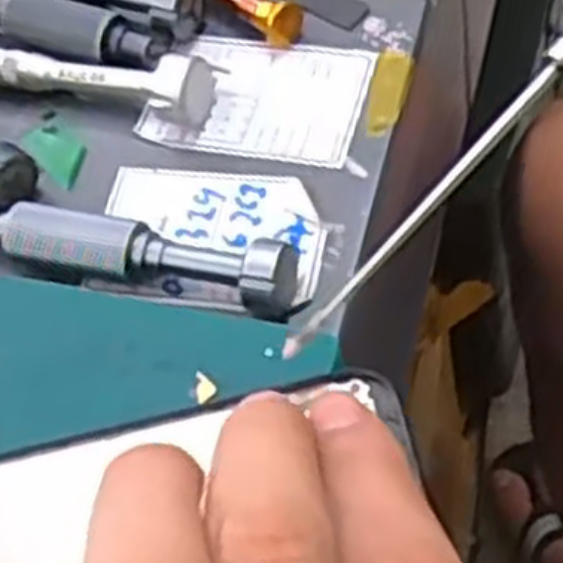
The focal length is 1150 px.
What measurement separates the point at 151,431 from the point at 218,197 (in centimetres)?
7.9

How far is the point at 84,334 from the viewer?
0.263 m

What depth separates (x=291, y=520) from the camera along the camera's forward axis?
17.8 cm

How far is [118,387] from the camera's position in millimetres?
255

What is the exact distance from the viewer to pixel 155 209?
297 mm

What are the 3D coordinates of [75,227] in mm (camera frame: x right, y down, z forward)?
(-51, -13, 283)

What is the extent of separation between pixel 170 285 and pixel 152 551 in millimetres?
121

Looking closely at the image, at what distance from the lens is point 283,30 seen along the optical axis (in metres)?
0.317

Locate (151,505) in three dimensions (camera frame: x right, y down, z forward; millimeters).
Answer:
(-20, 34, 176)

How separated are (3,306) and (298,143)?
0.287 ft

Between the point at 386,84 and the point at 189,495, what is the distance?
15.9cm

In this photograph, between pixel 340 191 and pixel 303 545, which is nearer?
pixel 303 545

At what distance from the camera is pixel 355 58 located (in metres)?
0.313

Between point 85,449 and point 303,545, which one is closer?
point 303,545

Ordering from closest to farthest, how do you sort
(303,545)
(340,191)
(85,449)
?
(303,545)
(85,449)
(340,191)

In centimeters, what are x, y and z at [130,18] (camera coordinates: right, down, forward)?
(-4.3, -7.5, 32.5)

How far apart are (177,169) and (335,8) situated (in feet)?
0.221

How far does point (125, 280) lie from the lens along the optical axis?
280 millimetres

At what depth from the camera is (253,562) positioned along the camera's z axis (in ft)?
0.561

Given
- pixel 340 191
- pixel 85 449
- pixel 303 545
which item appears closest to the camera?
pixel 303 545

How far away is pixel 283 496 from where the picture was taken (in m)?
0.182

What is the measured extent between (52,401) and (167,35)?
11.9cm
